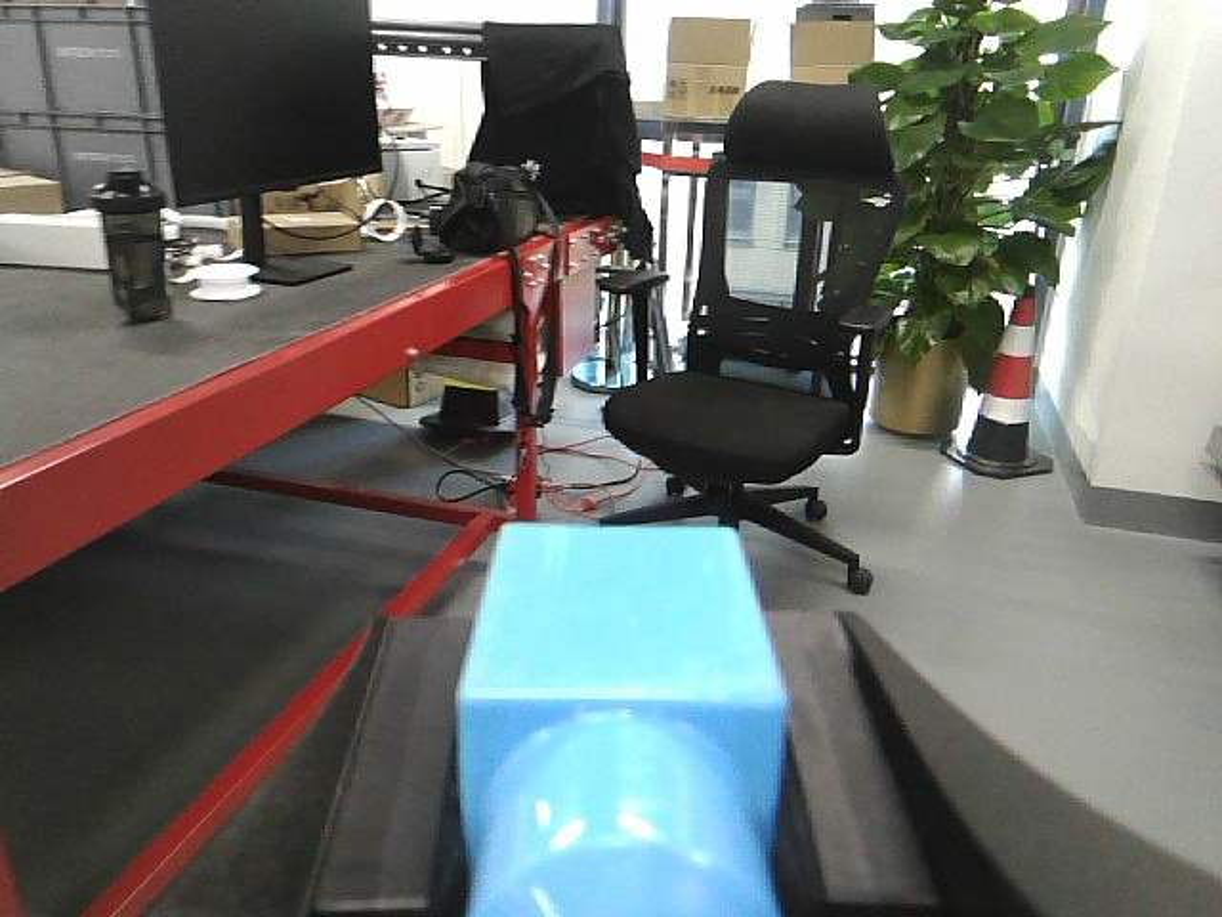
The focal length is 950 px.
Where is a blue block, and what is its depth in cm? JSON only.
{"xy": [621, 692], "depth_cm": 8.0}
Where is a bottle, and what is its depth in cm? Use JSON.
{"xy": [128, 205], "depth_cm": 127.7}
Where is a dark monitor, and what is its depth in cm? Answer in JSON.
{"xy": [270, 109], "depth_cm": 159.3}
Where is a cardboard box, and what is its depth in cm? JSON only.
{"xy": [27, 191], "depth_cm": 184.4}
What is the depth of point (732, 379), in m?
2.277
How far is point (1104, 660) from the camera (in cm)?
187.8
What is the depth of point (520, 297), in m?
1.909
